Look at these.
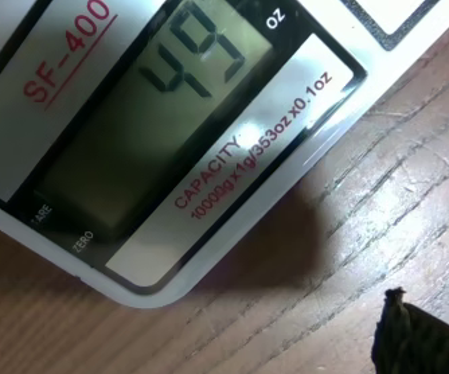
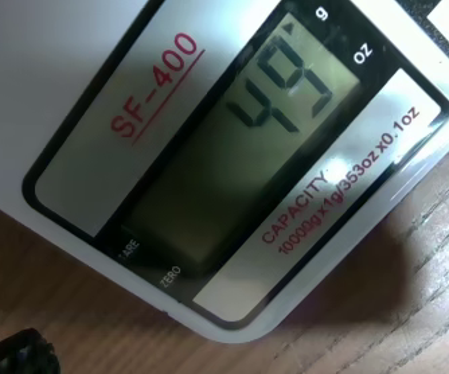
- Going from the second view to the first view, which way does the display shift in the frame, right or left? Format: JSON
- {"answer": "left"}
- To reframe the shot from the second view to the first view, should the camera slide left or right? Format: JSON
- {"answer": "right"}
